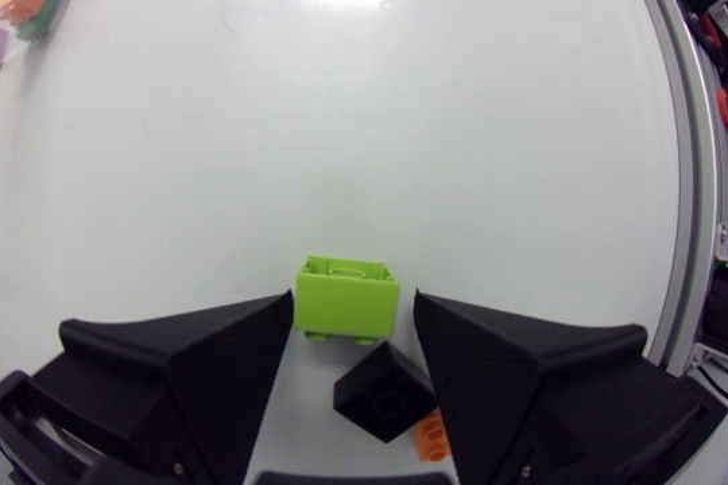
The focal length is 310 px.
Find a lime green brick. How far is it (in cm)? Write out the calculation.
Location: (347, 297)
Endpoints: (292, 295), (397, 304)
Span in the image = sqrt((397 - 292)^2 + (304 - 295)^2) = 105 px
True span: about 3.3 cm
Depth = focal length * true span / span in the image = 310 * 3.3 / 105 = 9.7 cm
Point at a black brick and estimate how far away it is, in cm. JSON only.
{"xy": [386, 391], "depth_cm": 10.2}
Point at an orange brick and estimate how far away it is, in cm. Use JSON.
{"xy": [432, 434], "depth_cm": 11.0}
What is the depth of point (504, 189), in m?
0.123
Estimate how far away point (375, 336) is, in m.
0.094
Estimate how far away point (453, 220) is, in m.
0.122
